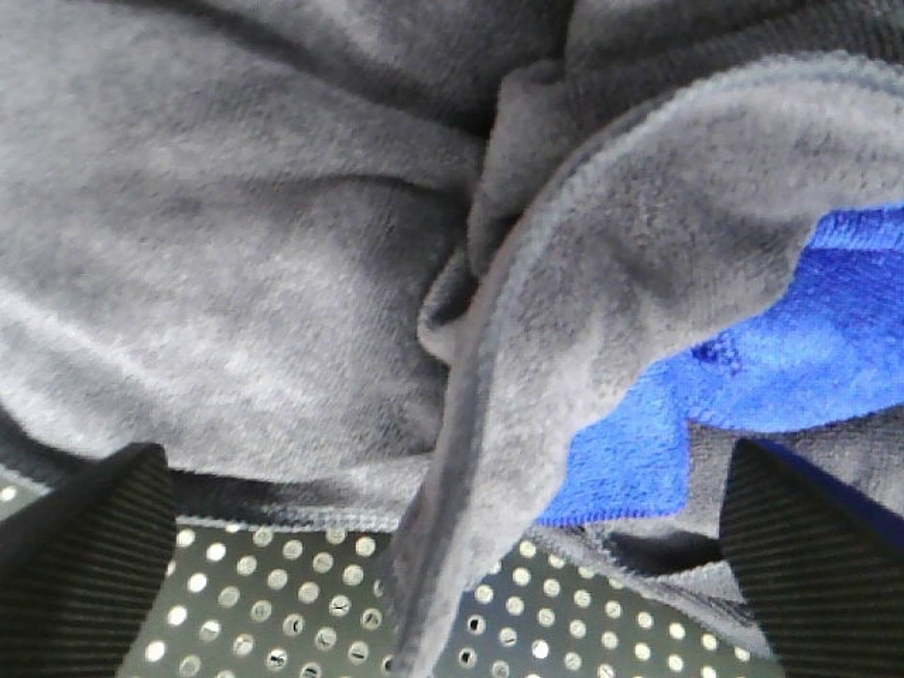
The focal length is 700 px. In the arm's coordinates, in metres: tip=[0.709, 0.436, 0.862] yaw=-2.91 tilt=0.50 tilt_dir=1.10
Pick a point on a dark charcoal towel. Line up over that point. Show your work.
Dark charcoal towel: pixel (283, 254)
Spot straight below the gripper: (448, 491)
Gap right in the picture ≈ -0.049 m
Gap up in the picture ≈ 0.013 m
Picture right, in the arm's axes = (cos(yaw), sin(yaw)) = (cos(-2.91), sin(-2.91)) = (-0.973, -0.230)
Picture up, in the arm's axes = (-sin(yaw), cos(yaw)) = (0.230, -0.973)
Move = gap right · picture right + gap up · picture up = -0.049 · (-0.973, -0.230) + 0.013 · (0.230, -0.973) = (0.051, -0.001) m
New position = tip + move = (0.709, 0.436) + (0.051, -0.001) = (0.760, 0.435) m
Distance to move = √(0.051² + (-0.001)²) = 0.051 m
Lined up to begin with (within 0.02 m)? 0.051 ≥ 0.02, so no
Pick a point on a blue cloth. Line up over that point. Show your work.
Blue cloth: pixel (791, 367)
Spot straight below the gripper: (448, 491)
Gap right in the picture ≈ 0.059 m
Gap up in the picture ≈ -0.010 m (measured parallel to the ground, though from here the point appears above the landing spot)
Picture right, in the arm's axes = (cos(yaw), sin(yaw)) = (cos(-2.91), sin(-2.91)) = (-0.973, -0.230)
Picture up, in the arm's axes = (-sin(yaw), cos(yaw)) = (0.230, -0.973)
Move = gap right · picture right + gap up · picture up = 0.059 · (-0.973, -0.230) + (-0.010) · (0.230, -0.973) = (-0.060, -0.004) m
New position = tip + move = (0.709, 0.436) + (-0.060, -0.004) = (0.649, 0.432) m
Distance to move = √((-0.060)² + (-0.004)²) = 0.060 m
Lined up to begin with (within 0.02 m)? 0.060 ≥ 0.02, so no
